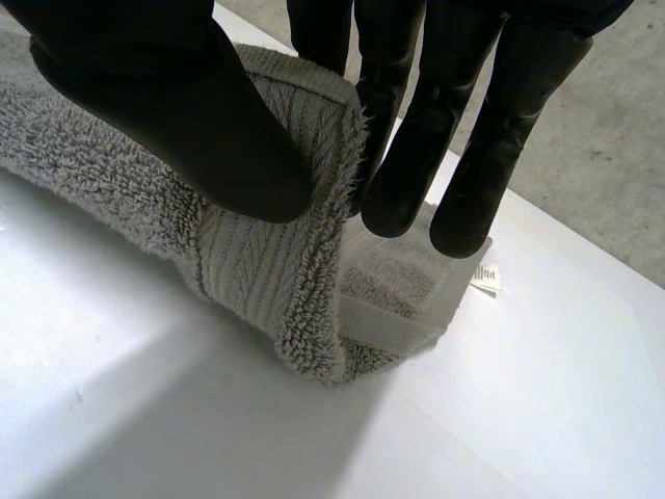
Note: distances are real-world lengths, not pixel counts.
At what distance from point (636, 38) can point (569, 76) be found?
8.0 centimetres

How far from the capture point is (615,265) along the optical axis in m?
0.580

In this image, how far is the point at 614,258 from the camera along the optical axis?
2.002 feet

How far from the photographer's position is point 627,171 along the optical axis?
0.581 meters

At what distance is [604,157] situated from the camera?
0.588 meters

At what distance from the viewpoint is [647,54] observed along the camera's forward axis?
20.85 inches

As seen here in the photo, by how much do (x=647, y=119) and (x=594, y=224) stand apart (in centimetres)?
15.8

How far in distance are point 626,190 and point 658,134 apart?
0.269ft

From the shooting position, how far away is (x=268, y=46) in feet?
2.322

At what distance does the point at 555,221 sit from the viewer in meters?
0.627

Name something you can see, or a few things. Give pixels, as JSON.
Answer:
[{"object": "small white label", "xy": [485, 277]}]

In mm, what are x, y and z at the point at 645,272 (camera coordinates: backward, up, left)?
(-611, -40, -478)

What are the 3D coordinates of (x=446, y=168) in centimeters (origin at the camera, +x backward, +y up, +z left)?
(-61.0, 11.5, -17.5)

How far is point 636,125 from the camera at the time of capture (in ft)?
1.834
